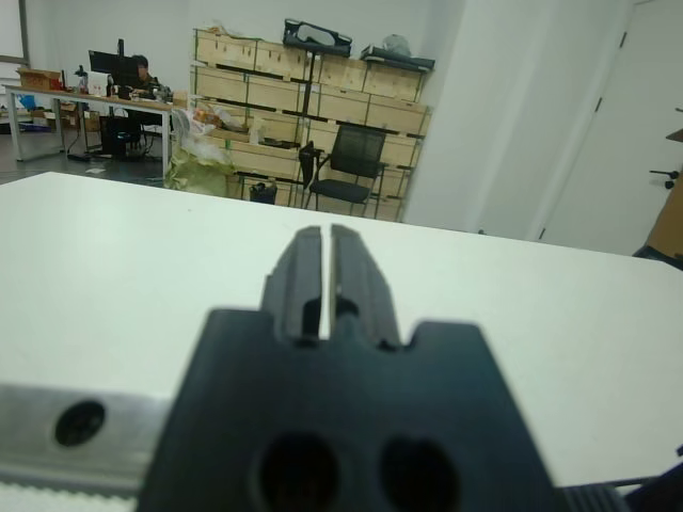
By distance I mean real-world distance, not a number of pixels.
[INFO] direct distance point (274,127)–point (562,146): 8.1 ft
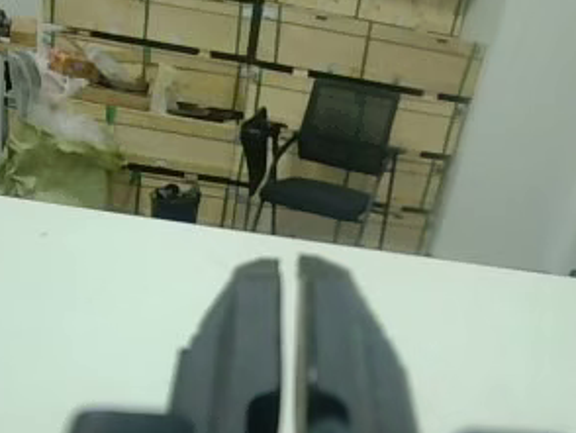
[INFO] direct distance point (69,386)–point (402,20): 9.8 ft
